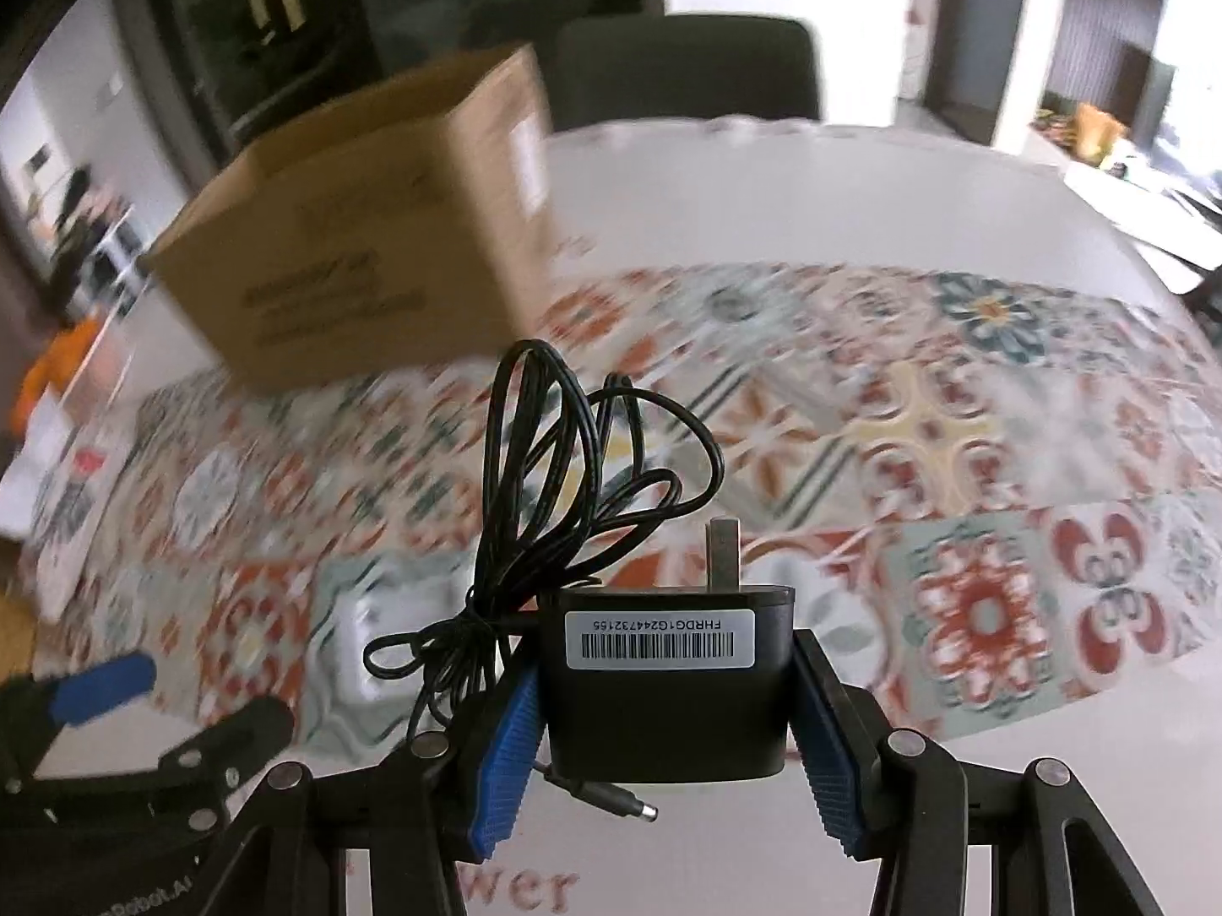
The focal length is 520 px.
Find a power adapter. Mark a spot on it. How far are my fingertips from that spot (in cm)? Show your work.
Where the fingertips would meet: pixel (669, 654), depth ≈ 12.9 cm
Power adapter: pixel (659, 686), depth ≈ 9.9 cm
Ahead = object depth - fingertip depth = 9.9 - 12.9 = -3.0 cm
Right of the fingertips ≈ -0.2 cm
Down from the fingertips ≈ -0.2 cm
Straight-line distance = sqrt(ahead^2 + right^2 + down^2) = sqrt((-3.0)^2 + (-0.2)^2 + (-0.2)^2) = 3.0 cm
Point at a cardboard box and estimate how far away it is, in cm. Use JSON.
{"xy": [378, 232], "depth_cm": 19.2}
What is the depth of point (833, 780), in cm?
7.7
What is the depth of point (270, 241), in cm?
17.9
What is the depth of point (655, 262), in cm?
31.5
